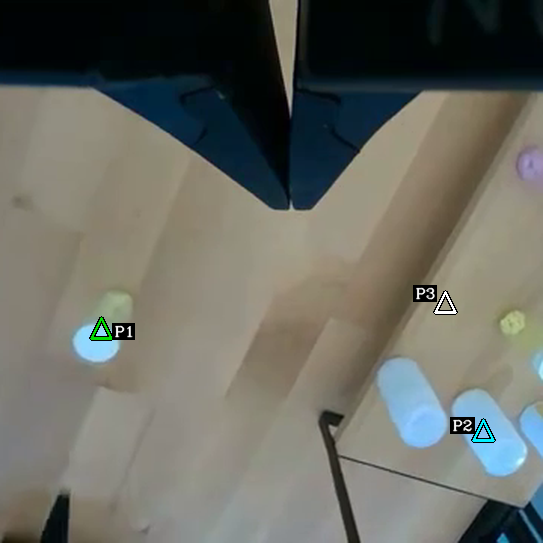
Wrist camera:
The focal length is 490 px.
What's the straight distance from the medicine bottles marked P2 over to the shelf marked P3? 0.093 m
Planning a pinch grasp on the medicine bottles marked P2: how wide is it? 0.033 m
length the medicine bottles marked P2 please 0.063 m
